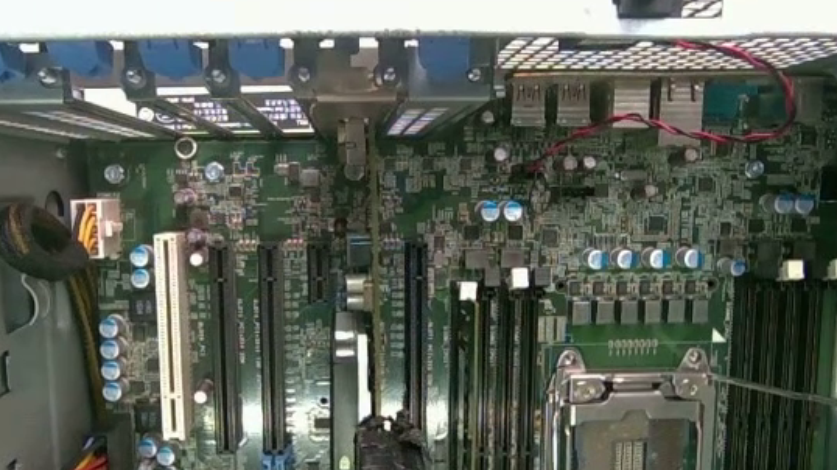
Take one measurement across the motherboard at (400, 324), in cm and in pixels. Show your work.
Physical size ≈ 30.8 cm
Edges: (101, 324), (819, 324)
Apparent size = 819 - 101 = 718 px
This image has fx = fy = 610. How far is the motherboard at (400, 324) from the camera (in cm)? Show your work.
Distance from the camera = focal length · physical size / apparent size = 610 · 30.8 / 718 = 26.2 cm
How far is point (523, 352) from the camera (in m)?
0.26
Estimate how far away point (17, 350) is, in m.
0.21
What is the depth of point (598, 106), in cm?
24.3
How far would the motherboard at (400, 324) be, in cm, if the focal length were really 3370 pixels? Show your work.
Distance from the camera = focal length · physical size / apparent size = 3370 · 30.8 / 718 = 144.6 cm
